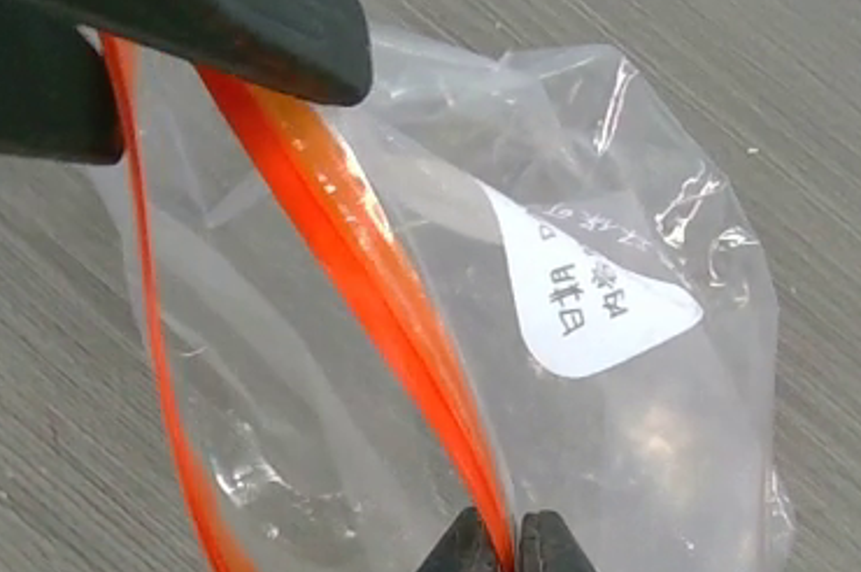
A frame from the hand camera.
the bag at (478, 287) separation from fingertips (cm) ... 22.0
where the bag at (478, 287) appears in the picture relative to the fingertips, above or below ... above
